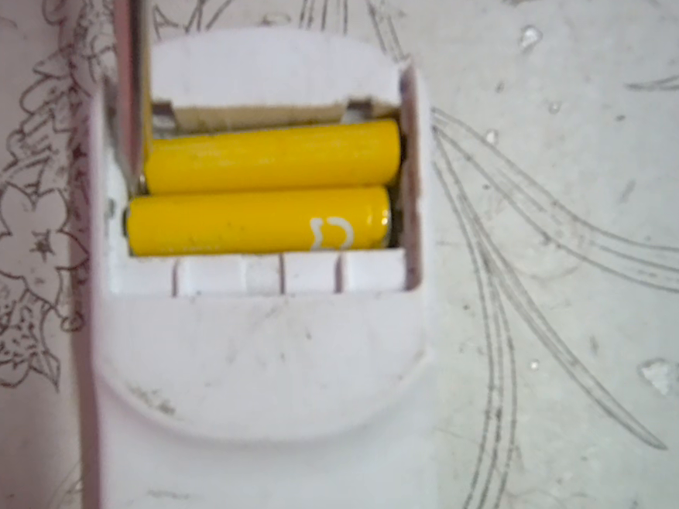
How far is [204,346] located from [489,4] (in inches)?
3.23

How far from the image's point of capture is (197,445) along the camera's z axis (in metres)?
0.077

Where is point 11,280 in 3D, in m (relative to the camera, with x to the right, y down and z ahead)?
(-0.064, 0.005, 0.093)

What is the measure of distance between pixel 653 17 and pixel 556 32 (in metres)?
0.018

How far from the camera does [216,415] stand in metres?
0.077

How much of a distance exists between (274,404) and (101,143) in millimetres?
49

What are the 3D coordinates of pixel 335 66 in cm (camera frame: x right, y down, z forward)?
(-0.1, -2.9, 9.0)

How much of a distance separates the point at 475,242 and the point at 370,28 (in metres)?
0.044

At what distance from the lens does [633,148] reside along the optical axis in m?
0.109

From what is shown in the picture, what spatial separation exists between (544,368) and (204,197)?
0.228 ft

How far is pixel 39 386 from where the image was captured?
0.301 feet

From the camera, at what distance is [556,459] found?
3.96 inches

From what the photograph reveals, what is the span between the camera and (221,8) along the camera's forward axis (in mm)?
104

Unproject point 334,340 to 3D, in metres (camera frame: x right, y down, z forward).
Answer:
(-0.001, 0.013, 0.080)

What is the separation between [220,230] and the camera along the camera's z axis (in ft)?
0.276

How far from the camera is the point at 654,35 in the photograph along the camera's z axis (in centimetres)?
11.2

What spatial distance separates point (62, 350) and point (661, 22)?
5.06 inches

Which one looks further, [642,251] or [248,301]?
[642,251]

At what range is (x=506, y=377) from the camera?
0.101m

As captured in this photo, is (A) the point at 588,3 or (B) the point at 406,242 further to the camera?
(A) the point at 588,3

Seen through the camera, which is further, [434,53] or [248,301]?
[434,53]
